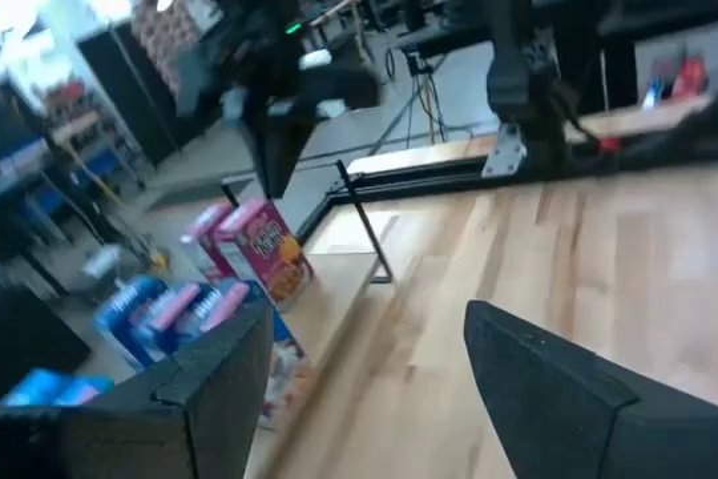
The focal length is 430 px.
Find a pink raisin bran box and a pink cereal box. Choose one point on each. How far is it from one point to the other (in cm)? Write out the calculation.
Pink raisin bran box: pixel (254, 240), depth ≈ 48.6 cm
Pink cereal box: pixel (204, 254), depth ≈ 51.5 cm
Difference across the image ≈ 6.8 cm
Depth difference = 51.5 - 48.6 = 2.9 cm
Total distance = sqrt(difference across the image^2 + depth difference^2) = sqrt(6.8^2 + 2.9^2) = 7.4 cm
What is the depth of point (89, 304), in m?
3.05
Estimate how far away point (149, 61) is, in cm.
542.6
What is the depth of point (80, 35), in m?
4.74
